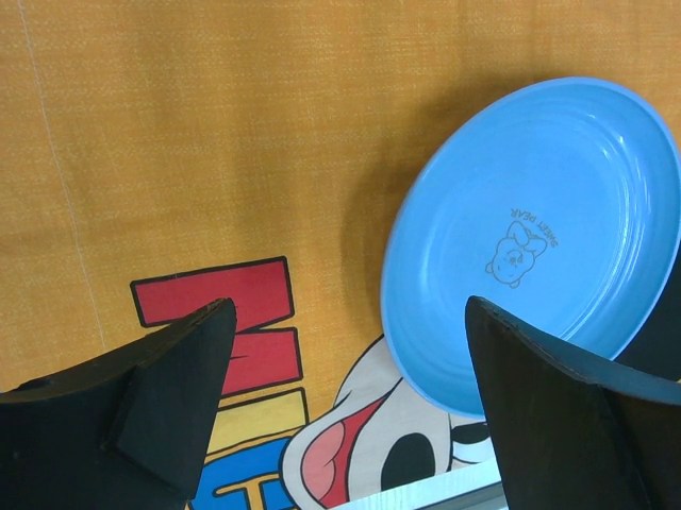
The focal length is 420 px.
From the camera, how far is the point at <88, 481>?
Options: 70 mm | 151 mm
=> 70 mm
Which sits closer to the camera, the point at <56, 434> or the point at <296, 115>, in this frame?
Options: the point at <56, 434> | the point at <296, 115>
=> the point at <56, 434>
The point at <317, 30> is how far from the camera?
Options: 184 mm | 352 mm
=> 184 mm
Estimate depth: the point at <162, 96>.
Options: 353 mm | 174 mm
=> 174 mm
